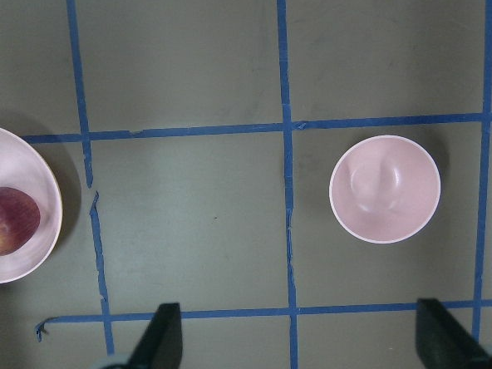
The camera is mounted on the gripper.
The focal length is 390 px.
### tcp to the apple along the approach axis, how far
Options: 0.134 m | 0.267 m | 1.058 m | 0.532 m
0.267 m

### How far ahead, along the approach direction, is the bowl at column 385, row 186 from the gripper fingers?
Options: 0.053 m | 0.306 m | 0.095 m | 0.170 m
0.306 m

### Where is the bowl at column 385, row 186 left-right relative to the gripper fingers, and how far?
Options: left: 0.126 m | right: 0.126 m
right: 0.126 m

